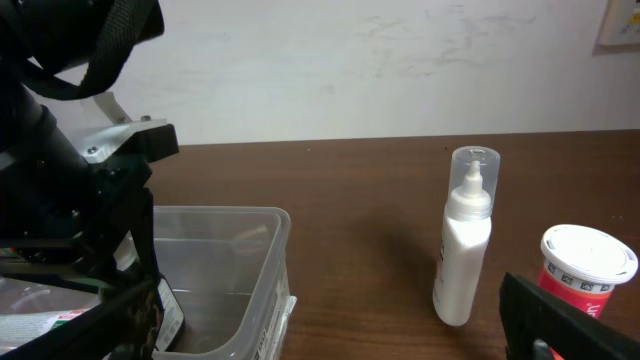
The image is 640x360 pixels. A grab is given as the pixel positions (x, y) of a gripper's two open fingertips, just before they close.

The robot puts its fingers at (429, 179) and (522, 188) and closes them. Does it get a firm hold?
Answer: Yes

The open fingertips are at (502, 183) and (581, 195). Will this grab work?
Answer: No

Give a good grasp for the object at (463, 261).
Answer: [[436, 180], [507, 191]]

